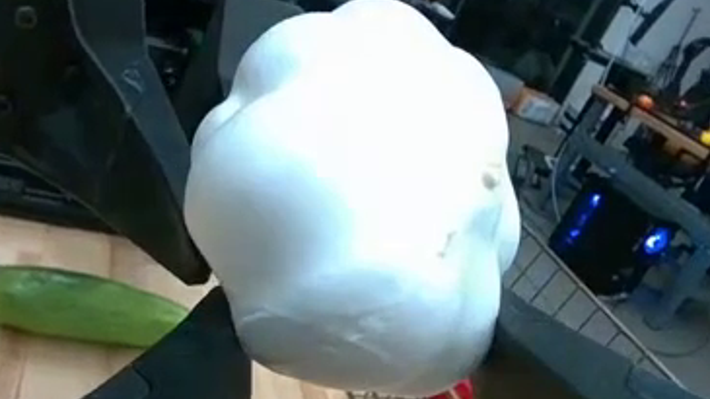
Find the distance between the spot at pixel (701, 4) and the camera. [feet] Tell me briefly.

Estimated at 15.6 ft.

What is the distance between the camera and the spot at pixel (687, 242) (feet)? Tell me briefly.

The spot at pixel (687, 242) sits about 10.6 ft away.

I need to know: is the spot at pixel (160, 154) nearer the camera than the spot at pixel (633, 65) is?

yes

